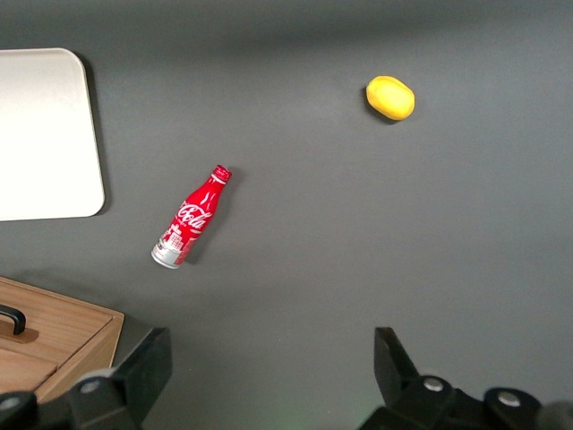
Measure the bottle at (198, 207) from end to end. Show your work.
Physical size ~ 18.8 cm
Edge pixels: (161, 265), (225, 168)
Size in pixels = sqrt((225 - 161)**2 + (265 - 168)**2) = 116 px
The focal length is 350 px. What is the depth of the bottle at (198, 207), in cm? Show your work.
Distance = focal length * physical size / size in pixels = 350 * 18.8 / 116 = 56.7 cm
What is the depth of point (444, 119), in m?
0.583
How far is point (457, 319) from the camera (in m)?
0.650
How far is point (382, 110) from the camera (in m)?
0.545
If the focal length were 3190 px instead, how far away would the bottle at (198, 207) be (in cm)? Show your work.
Distance = focal length * physical size / size in pixels = 3190 * 18.8 / 116 = 517.0 cm
